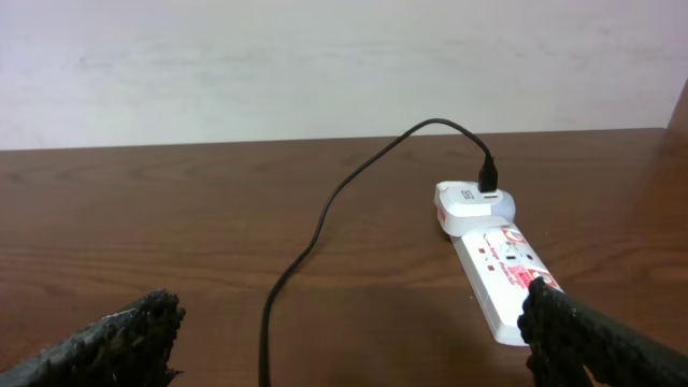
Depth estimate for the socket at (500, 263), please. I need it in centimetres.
roughly 30.1 centimetres
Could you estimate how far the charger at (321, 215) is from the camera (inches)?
roughly 15.9 inches
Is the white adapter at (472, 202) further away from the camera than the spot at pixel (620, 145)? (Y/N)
N
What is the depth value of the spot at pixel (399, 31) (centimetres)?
roughly 52.6 centimetres
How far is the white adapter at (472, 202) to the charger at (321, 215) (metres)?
roughly 0.164 metres
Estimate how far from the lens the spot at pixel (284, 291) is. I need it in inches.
roughly 12.5 inches
